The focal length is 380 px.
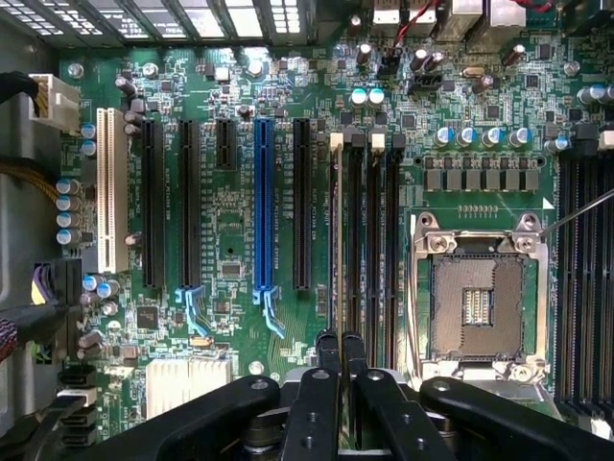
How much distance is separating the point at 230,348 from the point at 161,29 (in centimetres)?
17.2

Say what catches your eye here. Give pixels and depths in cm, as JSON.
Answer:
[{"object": "small white clip", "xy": [336, 141], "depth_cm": 18.8}, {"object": "empty processor socket", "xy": [477, 305], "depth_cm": 20.4}, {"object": "green motherboard", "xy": [231, 241], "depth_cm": 20.9}]

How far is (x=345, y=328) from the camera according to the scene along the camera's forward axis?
0.205m

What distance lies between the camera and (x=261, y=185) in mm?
202

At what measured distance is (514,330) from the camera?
0.671 ft

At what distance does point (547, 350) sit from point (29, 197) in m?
0.288

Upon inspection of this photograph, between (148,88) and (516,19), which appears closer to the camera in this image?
(516,19)

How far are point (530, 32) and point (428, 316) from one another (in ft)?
0.534

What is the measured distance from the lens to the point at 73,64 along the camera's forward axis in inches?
8.12

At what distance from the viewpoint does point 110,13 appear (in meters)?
0.177

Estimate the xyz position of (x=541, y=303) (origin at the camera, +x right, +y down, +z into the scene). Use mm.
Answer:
(128, 38, 204)

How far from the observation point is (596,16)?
18.4 centimetres

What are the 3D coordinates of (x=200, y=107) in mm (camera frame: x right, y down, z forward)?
(-59, -70, 207)

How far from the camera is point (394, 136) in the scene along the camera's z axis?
0.614 ft

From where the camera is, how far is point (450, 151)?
204 millimetres

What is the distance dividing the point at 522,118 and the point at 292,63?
0.128 meters

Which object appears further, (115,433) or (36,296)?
(115,433)
